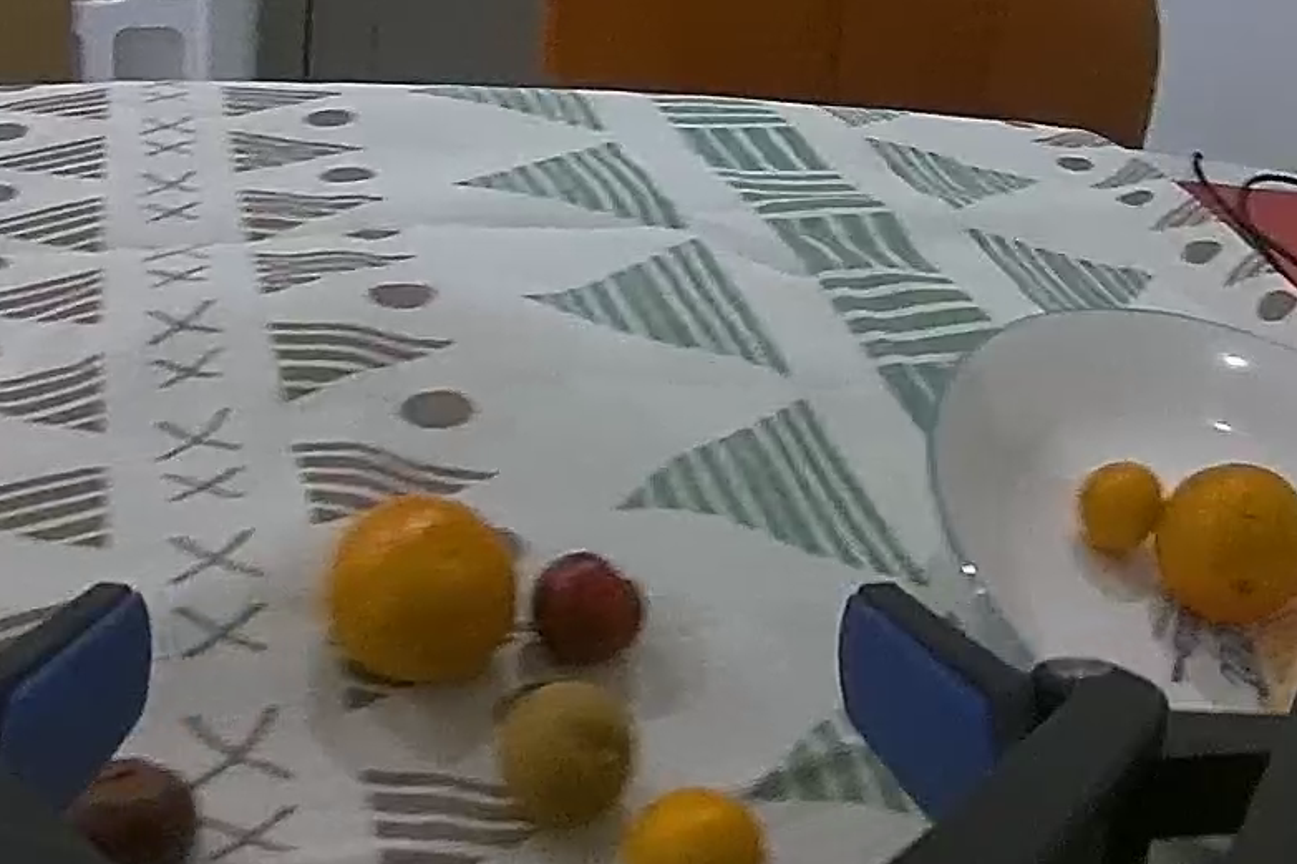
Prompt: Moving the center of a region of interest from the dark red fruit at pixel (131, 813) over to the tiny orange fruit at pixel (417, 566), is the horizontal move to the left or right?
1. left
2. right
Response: 2.

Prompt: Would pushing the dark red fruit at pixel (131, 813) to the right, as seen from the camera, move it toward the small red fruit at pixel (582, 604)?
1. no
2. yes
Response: 2.

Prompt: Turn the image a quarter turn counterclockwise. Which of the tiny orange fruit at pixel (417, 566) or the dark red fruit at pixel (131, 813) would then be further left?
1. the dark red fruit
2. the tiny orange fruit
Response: 2.

